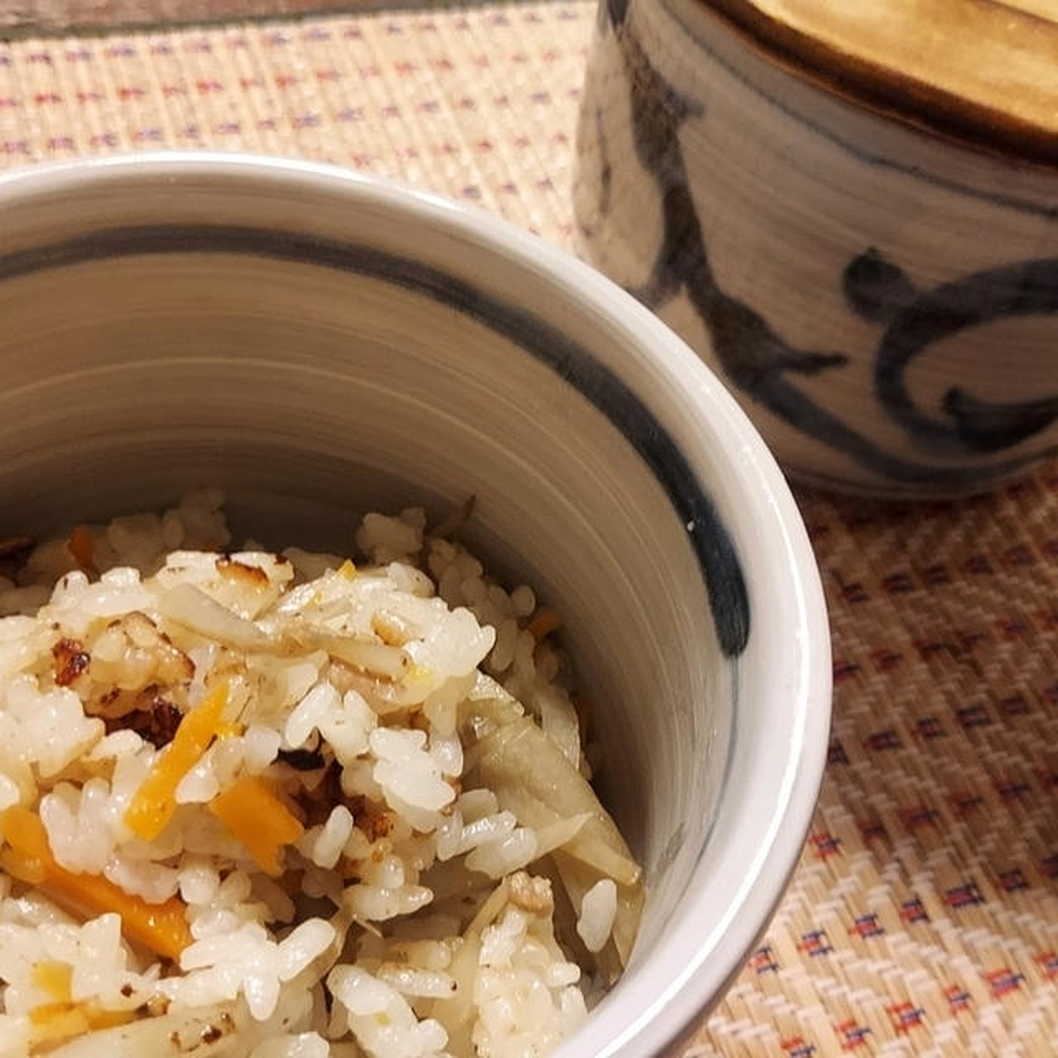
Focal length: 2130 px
How much more distant from the viewpoint is point x=556, y=571 than the shredded carrot piece @ x=176, y=766 (inches)? Number only.
=> 1.6
What's the camera's distance to point x=111, y=878 (inches)? Number only.
=> 9.6
Is point x=919, y=4 more distant from the camera than 5 inches? True or false?
=> True.
depth from camera for point x=953, y=233
In inches, please. Number only.
=> 11.7
Quick check: how far is point x=919, y=4 from the shredded carrot piece @ x=176, y=766 (inches)? Number only.
=> 5.7
